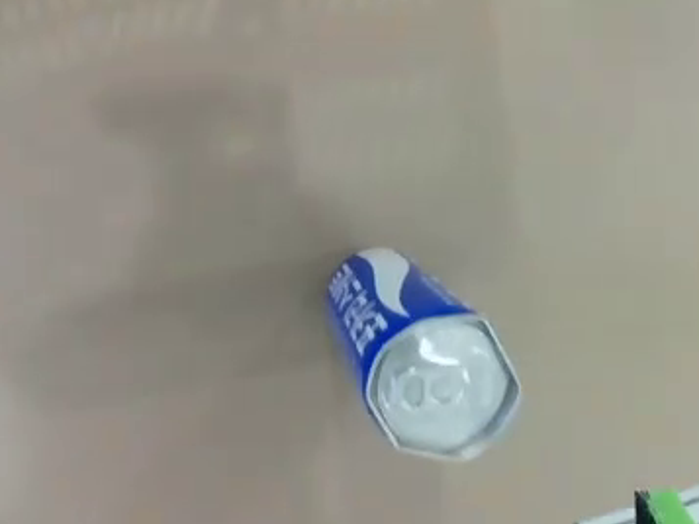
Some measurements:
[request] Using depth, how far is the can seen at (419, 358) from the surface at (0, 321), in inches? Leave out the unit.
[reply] 8.8
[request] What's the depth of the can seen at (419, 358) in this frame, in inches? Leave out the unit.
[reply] 8.8
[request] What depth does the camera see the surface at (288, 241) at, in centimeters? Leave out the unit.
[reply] 34.5
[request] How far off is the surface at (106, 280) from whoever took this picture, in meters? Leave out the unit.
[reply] 0.333
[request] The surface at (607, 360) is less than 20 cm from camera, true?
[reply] Nope.
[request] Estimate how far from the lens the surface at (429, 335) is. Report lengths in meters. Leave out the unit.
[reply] 0.223
